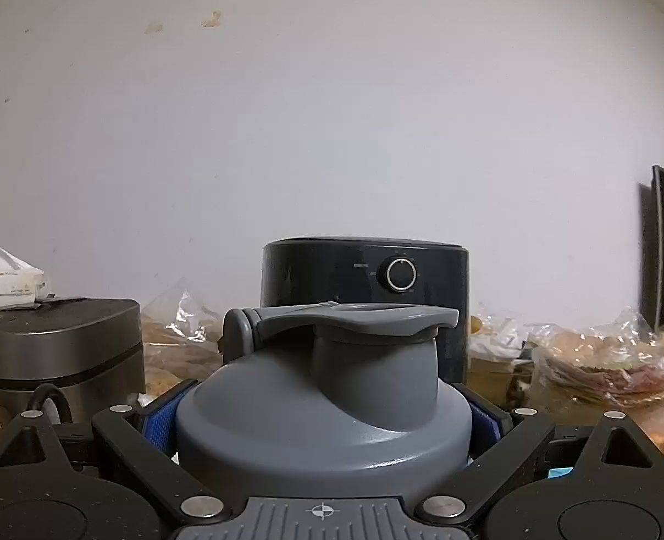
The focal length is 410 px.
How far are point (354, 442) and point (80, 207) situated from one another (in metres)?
0.882

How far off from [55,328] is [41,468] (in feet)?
1.041

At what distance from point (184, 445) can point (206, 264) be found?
30.12 inches

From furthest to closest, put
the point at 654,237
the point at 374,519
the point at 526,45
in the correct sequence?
the point at 654,237
the point at 526,45
the point at 374,519

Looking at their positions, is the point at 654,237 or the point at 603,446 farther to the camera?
the point at 654,237

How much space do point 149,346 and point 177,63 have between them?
62.2 cm

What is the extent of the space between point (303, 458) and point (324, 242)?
1.182 feet

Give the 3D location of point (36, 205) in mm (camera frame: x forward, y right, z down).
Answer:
(726, -653, -152)

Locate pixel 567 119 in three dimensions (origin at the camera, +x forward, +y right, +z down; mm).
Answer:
(1046, 723, -470)

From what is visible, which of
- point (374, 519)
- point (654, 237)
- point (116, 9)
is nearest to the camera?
point (374, 519)

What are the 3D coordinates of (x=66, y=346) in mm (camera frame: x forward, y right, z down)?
(309, -239, 66)

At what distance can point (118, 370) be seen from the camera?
1.301ft

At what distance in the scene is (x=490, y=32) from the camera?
0.980 meters

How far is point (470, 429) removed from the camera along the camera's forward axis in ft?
0.312

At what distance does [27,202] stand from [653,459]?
1.018m

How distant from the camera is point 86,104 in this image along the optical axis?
29.45 inches

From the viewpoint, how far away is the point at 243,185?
2.738 feet

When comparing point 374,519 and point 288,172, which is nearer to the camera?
point 374,519

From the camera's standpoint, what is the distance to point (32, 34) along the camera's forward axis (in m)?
0.697

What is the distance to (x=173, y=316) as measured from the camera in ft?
2.056

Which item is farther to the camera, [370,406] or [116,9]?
[116,9]

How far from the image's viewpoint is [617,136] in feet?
3.642

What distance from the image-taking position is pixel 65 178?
743mm
